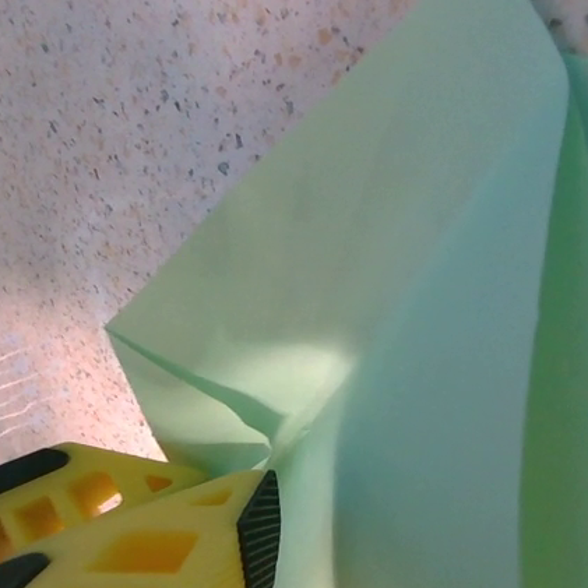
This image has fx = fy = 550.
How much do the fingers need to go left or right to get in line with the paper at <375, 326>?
Right: 0.1 centimetres
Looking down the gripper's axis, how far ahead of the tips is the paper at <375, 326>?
2.5 centimetres
